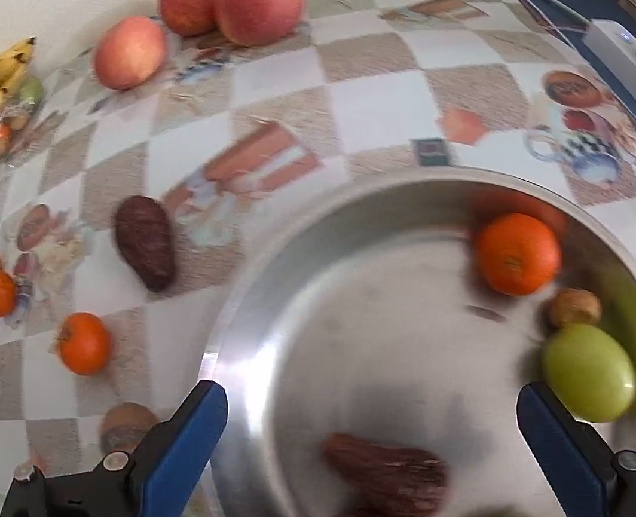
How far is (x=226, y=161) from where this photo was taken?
22.8 centimetres

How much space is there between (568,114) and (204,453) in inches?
11.24

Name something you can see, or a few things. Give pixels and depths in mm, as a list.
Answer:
- steel bowl (263, 324): 173 mm
- small brown fruit (572, 306): 144 mm
- tangerine (517, 253): 148 mm

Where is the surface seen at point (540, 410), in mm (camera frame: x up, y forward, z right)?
(-42, 83, 61)

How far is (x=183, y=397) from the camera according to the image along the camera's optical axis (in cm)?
18.1

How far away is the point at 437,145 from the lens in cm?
21.0

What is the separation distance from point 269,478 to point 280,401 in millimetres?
40

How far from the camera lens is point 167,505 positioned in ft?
0.218

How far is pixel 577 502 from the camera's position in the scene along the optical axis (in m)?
0.055

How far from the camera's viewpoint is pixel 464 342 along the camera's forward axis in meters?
0.167

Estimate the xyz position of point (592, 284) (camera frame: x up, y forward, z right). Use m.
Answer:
(-0.012, 0.152, 0.142)

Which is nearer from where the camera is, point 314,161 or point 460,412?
point 460,412

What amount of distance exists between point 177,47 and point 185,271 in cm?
26.1

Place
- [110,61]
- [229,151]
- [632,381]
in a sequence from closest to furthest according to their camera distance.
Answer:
1. [632,381]
2. [229,151]
3. [110,61]

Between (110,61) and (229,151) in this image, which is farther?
(110,61)

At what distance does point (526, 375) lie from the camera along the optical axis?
0.155m

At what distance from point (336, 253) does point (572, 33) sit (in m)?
0.341

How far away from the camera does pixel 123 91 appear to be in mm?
298
